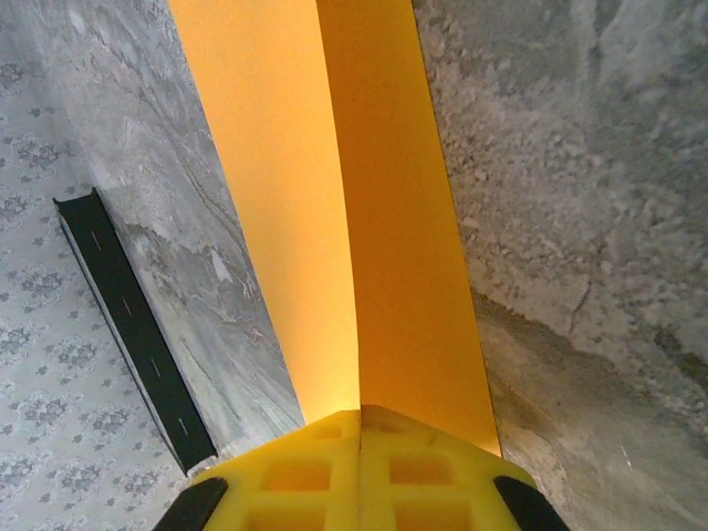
proximity winner the spot at pixel (295, 50) vs the spot at pixel (214, 439)	The spot at pixel (295, 50).
real distance the spot at pixel (295, 50) to the spot at pixel (631, 491)	105 mm.
closest to lens, the spot at pixel (631, 491) or the spot at pixel (125, 96)	The spot at pixel (631, 491).
estimated 3D distance, the spot at pixel (214, 439) to the spot at pixel (131, 39)	458 mm.
the spot at pixel (131, 39) distance to camera	187 mm.
the spot at pixel (646, 365) camera range	62 mm.
